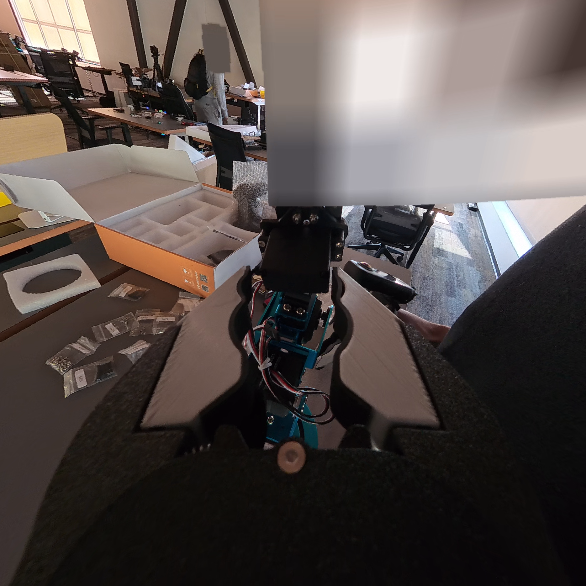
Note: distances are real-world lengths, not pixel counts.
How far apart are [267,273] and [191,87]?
422.5 cm

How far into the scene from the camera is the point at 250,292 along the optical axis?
12.2 centimetres

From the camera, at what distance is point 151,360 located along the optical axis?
0.078 meters

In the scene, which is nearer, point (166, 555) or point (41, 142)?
point (166, 555)

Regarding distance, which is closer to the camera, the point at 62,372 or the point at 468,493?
the point at 468,493

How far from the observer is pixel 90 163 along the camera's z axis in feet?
2.427

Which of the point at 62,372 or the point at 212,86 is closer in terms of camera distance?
the point at 62,372

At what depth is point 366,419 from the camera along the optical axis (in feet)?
0.221

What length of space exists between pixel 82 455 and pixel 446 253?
12.258ft

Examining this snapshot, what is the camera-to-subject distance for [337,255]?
0.525ft

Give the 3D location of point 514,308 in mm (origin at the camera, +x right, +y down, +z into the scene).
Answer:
(192, 14, 217)

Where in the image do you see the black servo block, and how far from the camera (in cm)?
(298, 253), 14.5 cm

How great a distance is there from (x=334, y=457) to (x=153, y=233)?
0.609m

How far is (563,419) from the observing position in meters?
0.163

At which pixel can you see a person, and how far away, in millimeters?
(209,90), 3268 millimeters

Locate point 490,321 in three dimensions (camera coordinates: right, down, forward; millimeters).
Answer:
(187, 27, 238)

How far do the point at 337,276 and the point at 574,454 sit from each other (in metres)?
0.191

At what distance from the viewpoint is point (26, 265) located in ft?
1.712

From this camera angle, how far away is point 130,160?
81.0 centimetres
